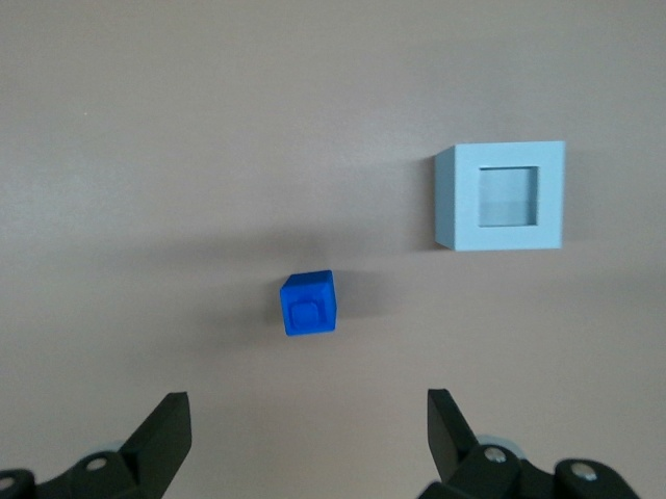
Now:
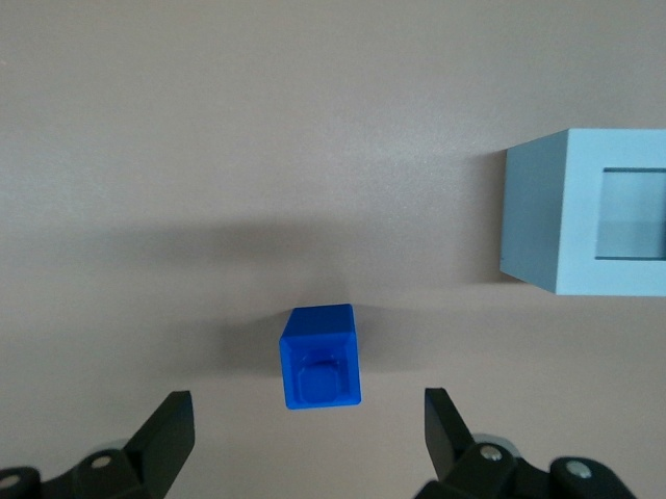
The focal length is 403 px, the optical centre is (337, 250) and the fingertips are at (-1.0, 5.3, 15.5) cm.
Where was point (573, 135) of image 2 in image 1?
[458, 148]
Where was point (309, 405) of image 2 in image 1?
[301, 331]
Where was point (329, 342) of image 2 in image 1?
[312, 290]
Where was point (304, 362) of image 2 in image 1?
[295, 302]
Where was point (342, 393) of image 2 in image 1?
[322, 322]
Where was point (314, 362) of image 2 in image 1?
[302, 301]
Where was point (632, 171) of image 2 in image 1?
[499, 169]
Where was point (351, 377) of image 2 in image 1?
[327, 311]
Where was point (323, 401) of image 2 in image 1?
[309, 327]
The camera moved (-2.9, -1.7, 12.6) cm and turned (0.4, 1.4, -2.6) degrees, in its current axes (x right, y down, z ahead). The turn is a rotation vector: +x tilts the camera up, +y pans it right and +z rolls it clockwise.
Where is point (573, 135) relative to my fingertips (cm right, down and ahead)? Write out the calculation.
Match in image 1: (458, 148)
Lens distortion: small
With the camera's turn undone = (458, 148) rotated by (-0.4, -1.4, 2.6) degrees = (452, 157)
Disparity in x = 452 - 573 = -121 px
Pixels from centre = 452 - 337 = 115 px
Depth = (focal length · move right - pixels from centre · move ahead) / disparity = (403 · (-2.9) - 115 · 12.6) / (-121) = (-1168.7 - 1449) / (-121) = -2617.7 / (-121) = 21.6 cm
Right of the camera ≈ 12.8 cm
Down from the camera ≈ -6.3 cm
Offset = (right, down, depth) - fingertips = (12.8, -6.3, 21.6) - (-1.0, 5.3, 15.5) = (13.8, -11.6, 6.1) cm
Between the fingers? no
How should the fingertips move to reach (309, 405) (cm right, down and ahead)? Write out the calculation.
Match in image 1: (301, 331)
Lens distortion: small
With the camera's turn undone = (301, 331) rotated by (-0.4, -1.4, 2.6) degrees = (287, 332)
Disparity in y = 332 - 405 = -73 px
Pixels from centre = 332 - 250 = 82 px
Depth = (focal length · move down - pixels from centre · move ahead) / disparity = (403 · (-1.7) - 82 · 12.6) / (-73) = (-685.1 - 1033.2) / (-73) = -1718.3 / (-73) = 23.5 cm
Right of the camera = (x - centre x) · depth / focal length = (309 - 337) · 23.5 / 403 = -1.6 cm
Down from the camera = (y - centre y) · depth / focal length = (405 - 250) · 23.5 / 403 = 9.0 cm
Offset = (right, down, depth) - fingertips = (-1.6, 9.0, 23.5) - (-1.0, 5.3, 15.5) = (-0.6, 3.7, 8.0) cm
Between the fingers? no
